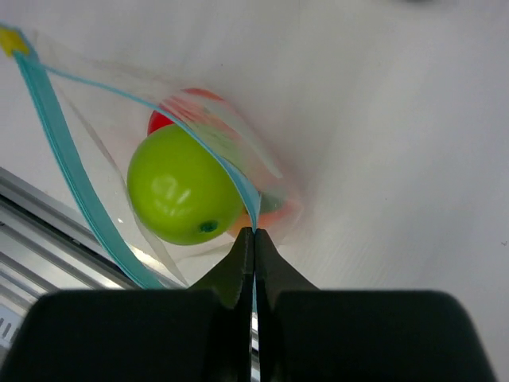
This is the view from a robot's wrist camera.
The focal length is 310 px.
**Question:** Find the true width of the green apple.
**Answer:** Roughly 0.073 m.

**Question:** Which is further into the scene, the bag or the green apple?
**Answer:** The bag.

